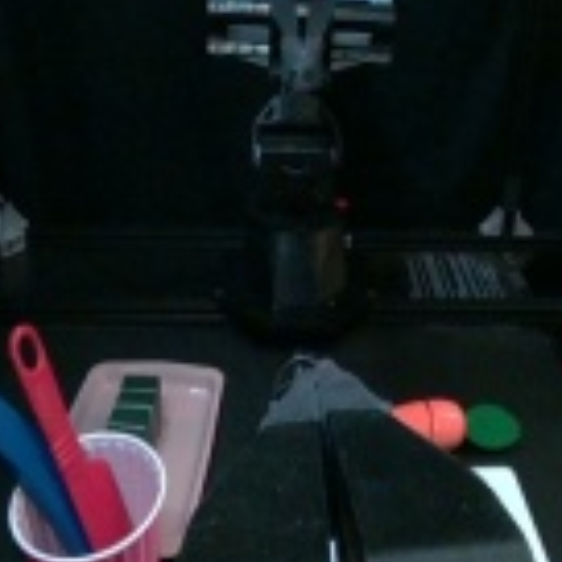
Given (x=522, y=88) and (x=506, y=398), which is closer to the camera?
(x=506, y=398)

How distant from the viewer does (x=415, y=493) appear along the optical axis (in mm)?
89

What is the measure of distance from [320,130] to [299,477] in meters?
0.610

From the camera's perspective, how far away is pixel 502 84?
0.852m

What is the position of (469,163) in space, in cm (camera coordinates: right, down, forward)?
(26.3, -12.3, 88.6)

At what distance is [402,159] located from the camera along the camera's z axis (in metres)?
0.885

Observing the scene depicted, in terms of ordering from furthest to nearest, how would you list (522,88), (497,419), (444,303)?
(522,88) > (444,303) > (497,419)

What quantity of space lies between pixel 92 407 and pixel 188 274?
22.7 centimetres

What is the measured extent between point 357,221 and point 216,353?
0.303 m

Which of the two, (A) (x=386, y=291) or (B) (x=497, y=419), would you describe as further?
(A) (x=386, y=291)

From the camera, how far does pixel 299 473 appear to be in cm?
10.2

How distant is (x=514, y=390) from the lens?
0.652m

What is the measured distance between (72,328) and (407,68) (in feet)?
1.610

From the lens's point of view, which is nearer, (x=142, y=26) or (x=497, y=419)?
(x=497, y=419)

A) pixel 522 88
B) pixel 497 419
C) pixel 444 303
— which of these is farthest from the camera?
pixel 522 88

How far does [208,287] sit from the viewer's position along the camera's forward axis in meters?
0.806

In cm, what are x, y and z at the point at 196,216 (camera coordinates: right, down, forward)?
(-12.0, -6.8, 92.0)

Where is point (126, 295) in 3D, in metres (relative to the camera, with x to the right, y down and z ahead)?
(-0.191, 0.014, 0.794)

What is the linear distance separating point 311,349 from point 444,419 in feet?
0.588

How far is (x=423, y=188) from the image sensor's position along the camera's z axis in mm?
898

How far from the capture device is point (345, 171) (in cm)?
89.1

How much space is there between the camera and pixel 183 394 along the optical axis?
651 millimetres

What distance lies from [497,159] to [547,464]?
1.334 feet
